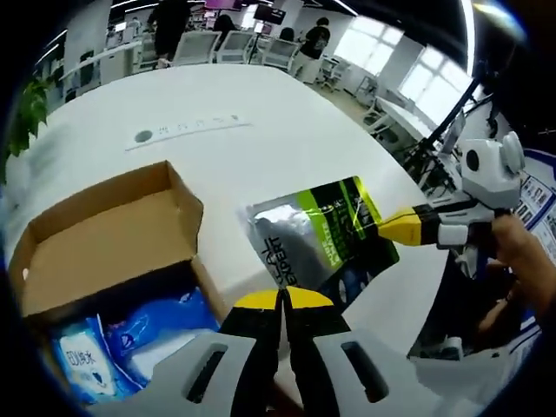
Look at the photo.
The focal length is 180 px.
Between the spot at column 201, row 114 and the spot at column 329, row 307, which is at greater depth?
The spot at column 201, row 114
please estimate depth for the spot at column 228, row 71
Answer in inches.
Approximately 23.3 inches
Depth to the spot at column 420, row 92, please. Answer in inches.
Approximately 112.2 inches
Is the separation between the spot at column 226, row 302 and the camera under 4.4 inches? True or false?
False
